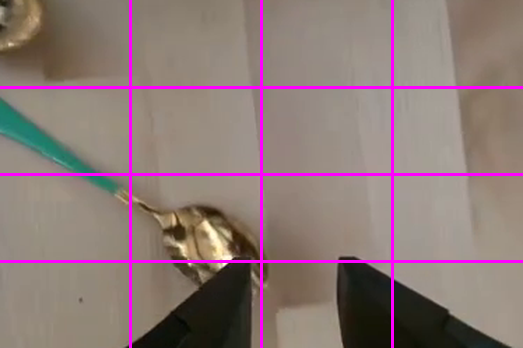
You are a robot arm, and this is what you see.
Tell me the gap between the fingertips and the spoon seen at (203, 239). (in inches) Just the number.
3.6
